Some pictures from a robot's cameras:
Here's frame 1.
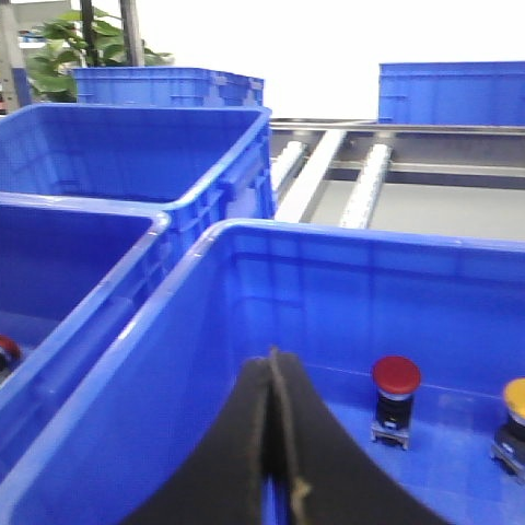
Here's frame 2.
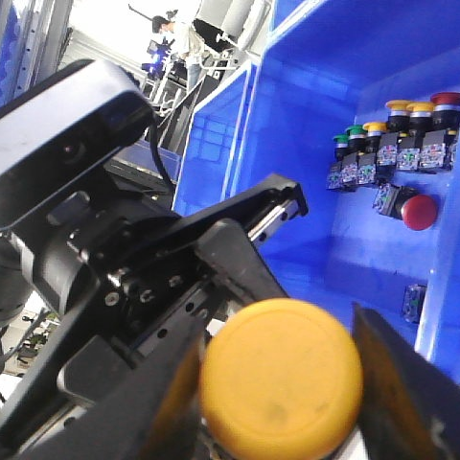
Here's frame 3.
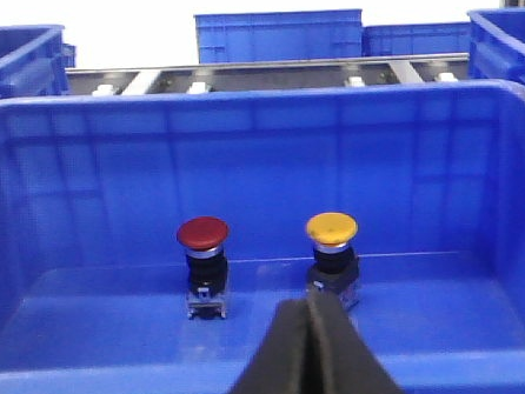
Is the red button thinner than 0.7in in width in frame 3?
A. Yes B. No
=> B
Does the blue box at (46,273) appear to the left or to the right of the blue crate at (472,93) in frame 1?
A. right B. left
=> B
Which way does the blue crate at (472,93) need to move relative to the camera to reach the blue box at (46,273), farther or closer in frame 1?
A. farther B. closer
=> B
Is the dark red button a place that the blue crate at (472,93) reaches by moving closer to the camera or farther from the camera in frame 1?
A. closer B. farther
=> A
